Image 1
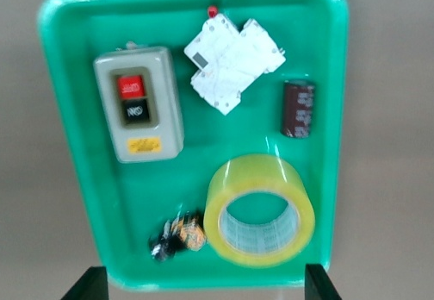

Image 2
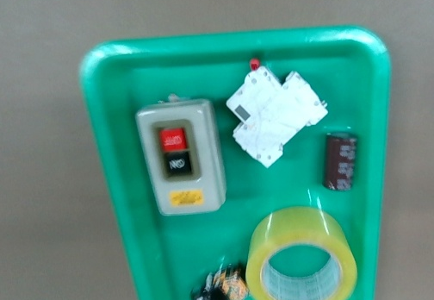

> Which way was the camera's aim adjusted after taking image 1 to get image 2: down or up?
up
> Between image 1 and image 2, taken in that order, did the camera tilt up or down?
up
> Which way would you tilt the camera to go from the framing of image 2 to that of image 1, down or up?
down
